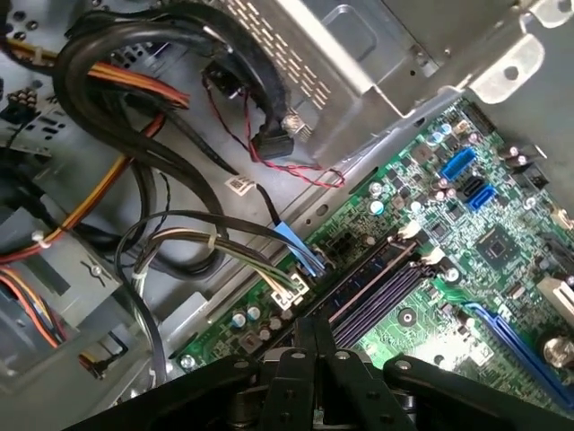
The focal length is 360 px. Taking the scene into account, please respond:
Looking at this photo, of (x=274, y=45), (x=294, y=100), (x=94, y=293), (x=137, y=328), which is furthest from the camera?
(x=137, y=328)

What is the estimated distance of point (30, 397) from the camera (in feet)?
0.422

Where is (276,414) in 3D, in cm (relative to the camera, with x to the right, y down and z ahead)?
(-0.2, 4.3, 7.8)

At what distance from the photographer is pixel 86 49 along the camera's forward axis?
10.9 cm

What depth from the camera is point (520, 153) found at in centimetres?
21.2

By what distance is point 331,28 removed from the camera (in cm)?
22.7

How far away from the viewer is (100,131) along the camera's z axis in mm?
142

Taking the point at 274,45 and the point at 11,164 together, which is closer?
the point at 274,45

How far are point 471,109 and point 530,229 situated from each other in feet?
0.277

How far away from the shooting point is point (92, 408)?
14.4 cm

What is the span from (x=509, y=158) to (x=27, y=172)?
0.920 ft

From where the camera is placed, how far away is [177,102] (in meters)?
0.207

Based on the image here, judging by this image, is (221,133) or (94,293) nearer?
(94,293)

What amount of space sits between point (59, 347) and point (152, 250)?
5.8cm

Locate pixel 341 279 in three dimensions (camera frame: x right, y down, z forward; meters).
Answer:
(0.032, 0.036, 0.212)

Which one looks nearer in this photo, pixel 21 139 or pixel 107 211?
pixel 21 139

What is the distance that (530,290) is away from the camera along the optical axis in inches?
8.84

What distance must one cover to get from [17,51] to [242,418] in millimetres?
163

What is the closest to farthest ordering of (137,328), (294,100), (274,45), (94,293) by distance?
(274,45) < (294,100) < (94,293) < (137,328)

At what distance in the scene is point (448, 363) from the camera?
0.225 m

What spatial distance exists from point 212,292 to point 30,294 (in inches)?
4.01

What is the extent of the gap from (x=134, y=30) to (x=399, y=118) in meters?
0.087

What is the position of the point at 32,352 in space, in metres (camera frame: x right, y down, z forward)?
(-0.146, 0.076, 0.201)
